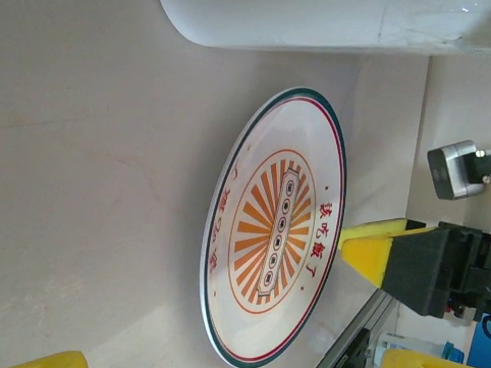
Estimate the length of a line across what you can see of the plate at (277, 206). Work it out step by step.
Real size ≈ 17.5 cm
Opposite edges: (240, 367), (305, 89)
Size in the image = √((305 − 240)² + (367 − 89)²) = 285 px
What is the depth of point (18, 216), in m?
0.132
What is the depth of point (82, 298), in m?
0.159
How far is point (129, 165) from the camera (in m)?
0.165
